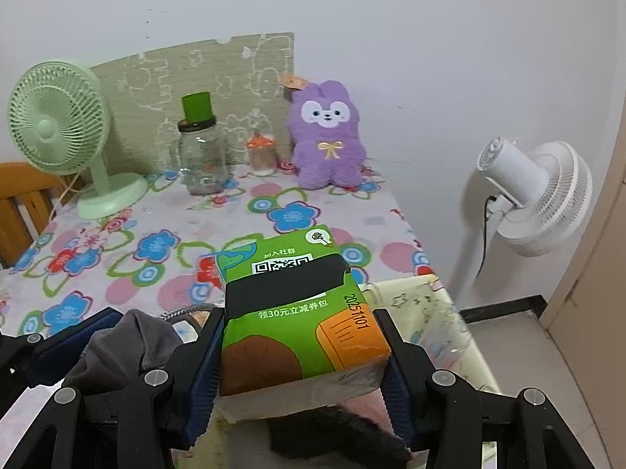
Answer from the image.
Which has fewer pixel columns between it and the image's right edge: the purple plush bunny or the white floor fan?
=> the white floor fan
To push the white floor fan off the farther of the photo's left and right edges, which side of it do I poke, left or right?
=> right
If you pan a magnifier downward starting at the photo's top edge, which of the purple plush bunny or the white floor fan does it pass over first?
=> the purple plush bunny
